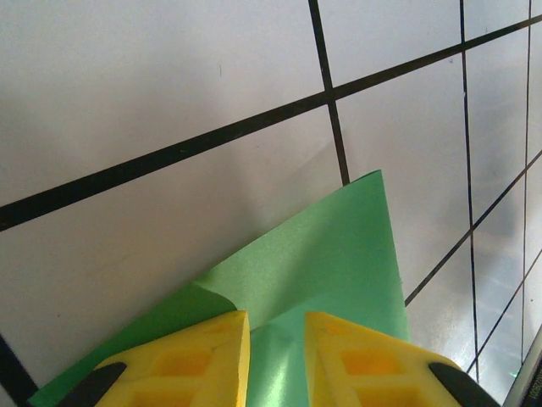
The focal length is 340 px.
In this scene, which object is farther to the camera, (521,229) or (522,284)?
(522,284)

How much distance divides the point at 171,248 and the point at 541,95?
29.9cm

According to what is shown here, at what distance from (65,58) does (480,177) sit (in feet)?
0.682

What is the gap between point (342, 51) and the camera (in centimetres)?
10.7

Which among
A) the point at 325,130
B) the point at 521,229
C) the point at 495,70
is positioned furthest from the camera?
the point at 521,229

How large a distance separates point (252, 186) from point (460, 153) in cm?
13.2

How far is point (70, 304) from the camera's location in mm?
67

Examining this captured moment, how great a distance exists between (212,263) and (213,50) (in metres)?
0.052

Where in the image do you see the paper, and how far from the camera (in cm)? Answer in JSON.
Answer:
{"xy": [339, 246], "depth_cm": 11.6}

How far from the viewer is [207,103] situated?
0.080 m

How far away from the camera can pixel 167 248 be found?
78mm

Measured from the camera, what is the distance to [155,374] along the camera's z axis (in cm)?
6.1

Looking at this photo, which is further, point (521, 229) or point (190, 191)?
point (521, 229)

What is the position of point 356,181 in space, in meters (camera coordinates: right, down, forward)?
(0.031, -0.009, 0.117)

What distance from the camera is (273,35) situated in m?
0.089

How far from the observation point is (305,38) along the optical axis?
96mm

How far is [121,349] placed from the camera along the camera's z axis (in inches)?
2.88

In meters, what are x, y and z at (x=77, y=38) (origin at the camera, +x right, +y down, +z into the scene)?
(-0.036, -0.031, 0.062)
